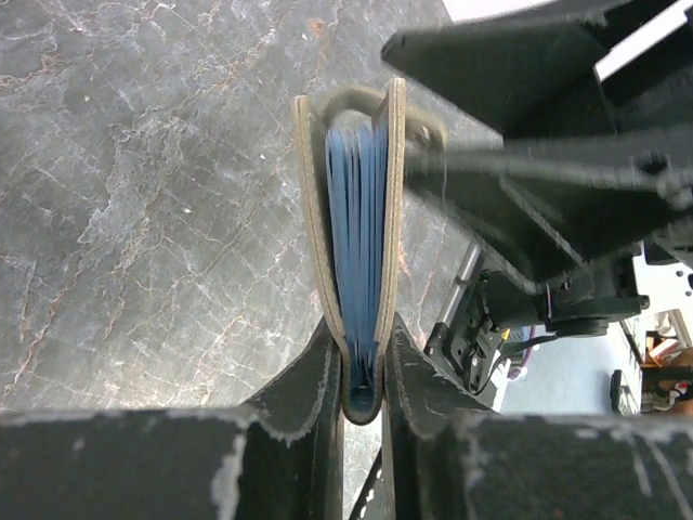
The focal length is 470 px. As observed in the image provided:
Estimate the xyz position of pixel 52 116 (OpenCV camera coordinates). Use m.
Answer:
(-0.144, -0.071, 0.236)

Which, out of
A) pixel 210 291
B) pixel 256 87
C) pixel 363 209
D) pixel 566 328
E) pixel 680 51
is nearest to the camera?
pixel 363 209

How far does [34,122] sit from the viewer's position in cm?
23.0

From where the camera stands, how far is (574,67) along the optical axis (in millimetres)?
194

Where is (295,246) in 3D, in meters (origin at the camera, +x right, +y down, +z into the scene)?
(-0.036, -0.009, 0.332)

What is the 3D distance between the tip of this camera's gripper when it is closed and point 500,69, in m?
0.125

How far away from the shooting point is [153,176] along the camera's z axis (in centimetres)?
26.7

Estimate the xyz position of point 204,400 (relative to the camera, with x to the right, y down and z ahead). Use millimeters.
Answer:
(-79, 78, 265)

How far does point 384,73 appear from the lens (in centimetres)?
45.1

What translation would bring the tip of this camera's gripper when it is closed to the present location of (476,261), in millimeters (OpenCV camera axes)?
(137, -17, 357)

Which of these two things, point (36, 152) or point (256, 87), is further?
point (256, 87)

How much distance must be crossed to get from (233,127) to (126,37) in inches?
3.01

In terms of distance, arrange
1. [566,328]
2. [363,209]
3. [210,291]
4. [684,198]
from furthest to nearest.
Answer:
[566,328], [210,291], [684,198], [363,209]

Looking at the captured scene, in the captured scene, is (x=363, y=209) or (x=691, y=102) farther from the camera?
(x=691, y=102)

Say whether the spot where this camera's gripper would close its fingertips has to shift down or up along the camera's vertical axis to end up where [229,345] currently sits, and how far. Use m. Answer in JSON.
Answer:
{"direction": "down", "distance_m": 0.032}

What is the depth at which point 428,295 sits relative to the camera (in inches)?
17.18

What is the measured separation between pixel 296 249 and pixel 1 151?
171 millimetres

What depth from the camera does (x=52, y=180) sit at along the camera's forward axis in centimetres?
23.1

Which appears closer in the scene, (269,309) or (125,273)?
(125,273)

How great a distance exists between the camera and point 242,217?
1.000 feet

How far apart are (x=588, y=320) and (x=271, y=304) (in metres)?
0.278

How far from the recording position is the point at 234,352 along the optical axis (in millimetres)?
283

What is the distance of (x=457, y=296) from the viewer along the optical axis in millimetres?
472

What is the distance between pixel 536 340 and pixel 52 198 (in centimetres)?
39.0

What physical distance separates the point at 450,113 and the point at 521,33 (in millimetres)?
365

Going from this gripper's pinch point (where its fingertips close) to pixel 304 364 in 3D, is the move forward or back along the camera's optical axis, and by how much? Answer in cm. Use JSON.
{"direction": "back", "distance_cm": 4.9}
